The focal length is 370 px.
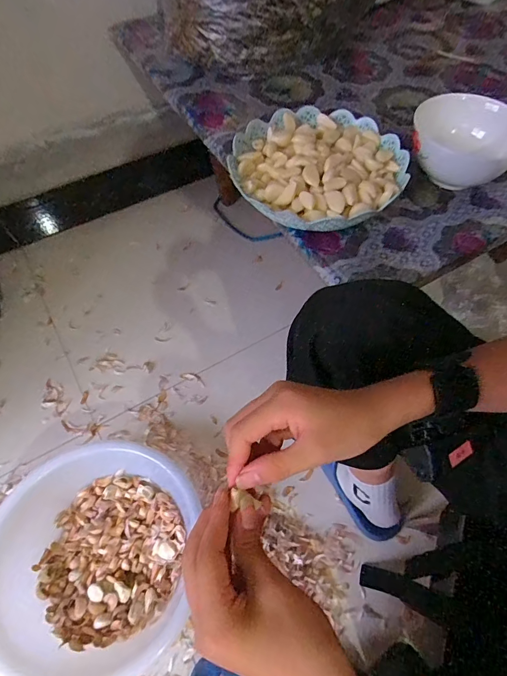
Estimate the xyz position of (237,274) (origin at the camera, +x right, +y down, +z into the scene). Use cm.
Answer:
(-3.4, -14.9, 92.4)

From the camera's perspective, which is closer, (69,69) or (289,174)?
(289,174)

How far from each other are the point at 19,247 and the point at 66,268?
0.14 meters

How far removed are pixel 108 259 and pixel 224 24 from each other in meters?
0.56

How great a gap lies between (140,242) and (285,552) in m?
0.80

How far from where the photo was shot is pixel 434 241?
448mm

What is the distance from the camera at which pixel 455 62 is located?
25.94 inches

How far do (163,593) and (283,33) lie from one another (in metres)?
0.90

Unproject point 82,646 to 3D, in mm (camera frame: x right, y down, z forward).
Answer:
(-253, 461, 531)

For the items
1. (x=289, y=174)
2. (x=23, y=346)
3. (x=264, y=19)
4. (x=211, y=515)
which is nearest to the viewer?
(x=211, y=515)

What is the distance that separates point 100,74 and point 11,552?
37.98 inches

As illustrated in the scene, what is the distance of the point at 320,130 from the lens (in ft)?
1.65

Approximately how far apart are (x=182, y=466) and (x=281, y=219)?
489 mm

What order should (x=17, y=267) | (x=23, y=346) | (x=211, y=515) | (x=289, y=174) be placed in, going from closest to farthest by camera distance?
(x=211, y=515) < (x=289, y=174) < (x=23, y=346) < (x=17, y=267)

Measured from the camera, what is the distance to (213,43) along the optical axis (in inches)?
24.71

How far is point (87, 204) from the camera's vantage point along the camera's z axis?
1038mm

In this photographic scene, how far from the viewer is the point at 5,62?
0.82m

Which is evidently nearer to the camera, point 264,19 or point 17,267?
point 264,19

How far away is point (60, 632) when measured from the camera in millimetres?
538

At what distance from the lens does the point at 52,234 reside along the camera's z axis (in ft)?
3.34

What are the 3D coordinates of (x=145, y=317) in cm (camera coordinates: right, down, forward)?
(-24.2, -4.0, 87.1)

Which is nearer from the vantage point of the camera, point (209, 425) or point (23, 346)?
point (209, 425)

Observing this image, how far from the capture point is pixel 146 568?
1.952 feet
